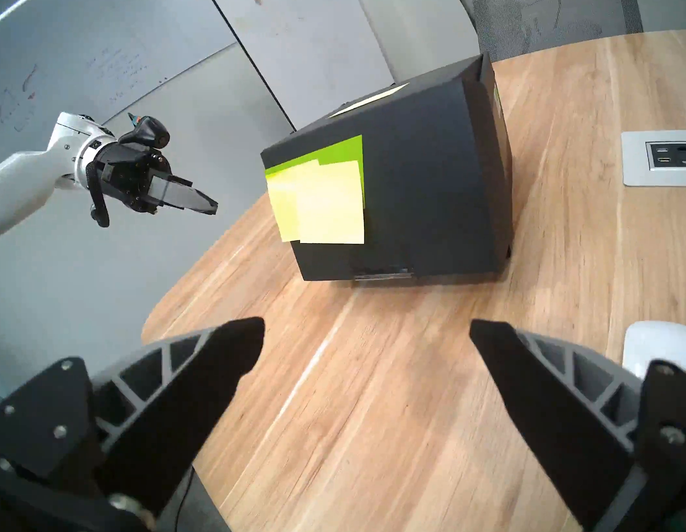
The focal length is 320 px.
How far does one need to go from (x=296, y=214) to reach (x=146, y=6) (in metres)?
2.113

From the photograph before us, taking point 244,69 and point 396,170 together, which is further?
point 244,69

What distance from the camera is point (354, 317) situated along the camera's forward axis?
14.58 inches

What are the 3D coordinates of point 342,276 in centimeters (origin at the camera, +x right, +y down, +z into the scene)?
(-0.1, 1.1, 34.8)

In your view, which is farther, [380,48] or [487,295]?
[380,48]

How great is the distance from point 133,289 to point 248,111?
1309 millimetres

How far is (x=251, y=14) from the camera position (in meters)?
1.637

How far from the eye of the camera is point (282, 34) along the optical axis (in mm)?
1799

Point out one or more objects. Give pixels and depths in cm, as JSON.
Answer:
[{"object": "mouse", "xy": [662, 346], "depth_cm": 17.7}]

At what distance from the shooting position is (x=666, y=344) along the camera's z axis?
0.576ft

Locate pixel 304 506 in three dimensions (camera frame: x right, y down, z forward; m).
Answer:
(-0.034, 0.199, 0.249)

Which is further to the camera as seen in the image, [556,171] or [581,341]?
[556,171]

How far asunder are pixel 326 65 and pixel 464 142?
89.10 inches

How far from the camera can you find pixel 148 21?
4.904 ft

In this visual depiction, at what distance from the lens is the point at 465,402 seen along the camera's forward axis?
0.244 meters

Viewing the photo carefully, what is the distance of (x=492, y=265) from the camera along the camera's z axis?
0.262m

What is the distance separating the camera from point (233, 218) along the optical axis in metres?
2.062

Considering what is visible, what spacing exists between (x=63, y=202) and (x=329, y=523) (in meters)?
1.922
